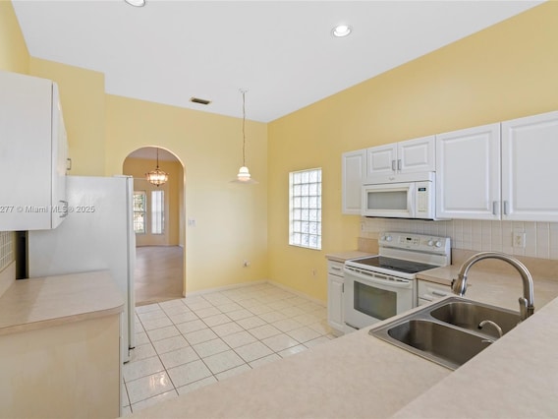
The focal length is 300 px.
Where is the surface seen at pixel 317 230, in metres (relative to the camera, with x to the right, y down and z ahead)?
(0.59, 0.32, 4.51)

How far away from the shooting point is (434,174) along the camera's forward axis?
8.34 feet

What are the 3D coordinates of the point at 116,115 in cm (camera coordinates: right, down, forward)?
(-226, -130, 420)

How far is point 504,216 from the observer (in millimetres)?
2126

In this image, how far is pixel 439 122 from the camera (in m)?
2.89

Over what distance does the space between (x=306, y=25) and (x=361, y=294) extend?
2.49 meters

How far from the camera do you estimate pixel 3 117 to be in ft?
4.32

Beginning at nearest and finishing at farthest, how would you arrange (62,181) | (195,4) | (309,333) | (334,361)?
(334,361) → (62,181) → (195,4) → (309,333)

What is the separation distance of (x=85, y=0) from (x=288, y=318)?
371cm

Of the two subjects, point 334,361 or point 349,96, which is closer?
point 334,361

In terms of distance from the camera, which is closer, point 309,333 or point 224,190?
point 309,333

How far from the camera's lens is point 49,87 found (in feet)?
4.76

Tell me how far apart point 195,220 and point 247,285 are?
4.86 ft

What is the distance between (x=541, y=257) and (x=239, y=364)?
2641 mm

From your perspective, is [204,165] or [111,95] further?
[204,165]

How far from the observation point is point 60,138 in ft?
5.67

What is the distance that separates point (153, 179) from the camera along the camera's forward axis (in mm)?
8314

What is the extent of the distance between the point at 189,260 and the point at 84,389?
3136mm

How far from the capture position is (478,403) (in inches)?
23.4

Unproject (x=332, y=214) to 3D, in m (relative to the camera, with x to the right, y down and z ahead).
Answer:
(0.75, 0.08, 4.15)

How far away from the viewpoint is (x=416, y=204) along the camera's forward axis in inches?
103

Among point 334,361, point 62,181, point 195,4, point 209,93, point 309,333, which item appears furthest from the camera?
point 209,93

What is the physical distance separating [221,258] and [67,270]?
2657mm
